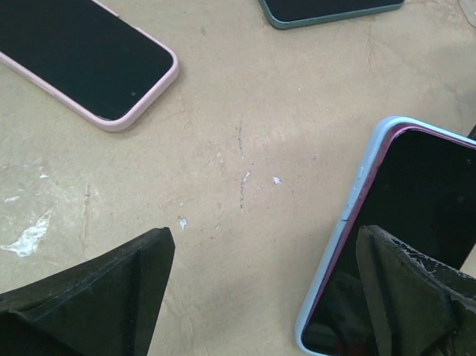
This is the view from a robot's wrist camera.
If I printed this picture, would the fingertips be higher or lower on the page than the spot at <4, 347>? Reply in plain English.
The fingertips are higher in the picture.
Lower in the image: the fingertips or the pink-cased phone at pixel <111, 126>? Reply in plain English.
The fingertips are lower in the image.
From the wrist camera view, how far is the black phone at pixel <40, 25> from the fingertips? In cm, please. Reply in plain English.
Measured at the fingertips, my distance to the black phone at pixel <40, 25> is 22.0 cm.
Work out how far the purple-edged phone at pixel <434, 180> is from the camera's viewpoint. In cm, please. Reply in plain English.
Looking through the camera, the purple-edged phone at pixel <434, 180> is about 17.3 cm away.
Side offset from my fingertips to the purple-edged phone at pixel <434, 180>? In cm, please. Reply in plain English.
The arm's lateral step to align the jaws with the purple-edged phone at pixel <434, 180> is 8.3 cm to the right.
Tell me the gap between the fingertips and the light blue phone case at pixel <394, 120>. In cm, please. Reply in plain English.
Measured at the fingertips, my distance to the light blue phone case at pixel <394, 120> is 8.7 cm.
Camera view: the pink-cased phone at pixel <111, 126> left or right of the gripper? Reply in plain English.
Relative to the end effector, the pink-cased phone at pixel <111, 126> falls on the left.
